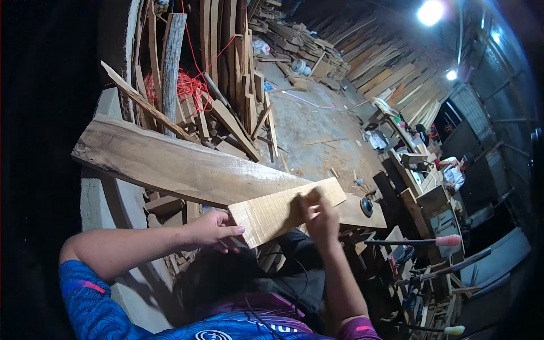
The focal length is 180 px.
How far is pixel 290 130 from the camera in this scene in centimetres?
186.2

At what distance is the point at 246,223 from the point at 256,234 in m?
0.032

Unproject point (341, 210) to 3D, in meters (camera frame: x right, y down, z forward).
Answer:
(0.235, 0.138, 0.599)

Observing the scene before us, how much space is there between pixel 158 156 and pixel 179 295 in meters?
0.838

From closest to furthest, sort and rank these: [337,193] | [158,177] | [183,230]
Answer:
[183,230] < [158,177] < [337,193]

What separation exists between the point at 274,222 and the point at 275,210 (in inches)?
1.35

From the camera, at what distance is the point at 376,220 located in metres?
0.702

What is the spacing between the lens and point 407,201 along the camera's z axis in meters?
0.749

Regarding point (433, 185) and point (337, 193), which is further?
point (433, 185)

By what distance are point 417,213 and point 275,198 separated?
826 millimetres

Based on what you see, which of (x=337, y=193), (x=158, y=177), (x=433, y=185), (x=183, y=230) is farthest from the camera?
(x=433, y=185)

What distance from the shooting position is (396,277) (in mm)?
502

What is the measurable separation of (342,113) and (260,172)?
2782 mm

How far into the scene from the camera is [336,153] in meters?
2.030

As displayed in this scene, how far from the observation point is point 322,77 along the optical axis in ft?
9.871

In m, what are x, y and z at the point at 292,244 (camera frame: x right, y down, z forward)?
(0.073, 0.341, 0.780)

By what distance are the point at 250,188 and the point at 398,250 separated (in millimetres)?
676

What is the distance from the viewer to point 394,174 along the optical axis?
2.746ft

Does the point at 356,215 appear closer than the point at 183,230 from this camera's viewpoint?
No

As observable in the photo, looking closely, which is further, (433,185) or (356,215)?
(433,185)

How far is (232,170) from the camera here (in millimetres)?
430

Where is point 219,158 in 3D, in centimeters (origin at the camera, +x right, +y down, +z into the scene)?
(-14.5, -3.6, 42.8)

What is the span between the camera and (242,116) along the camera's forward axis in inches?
57.10
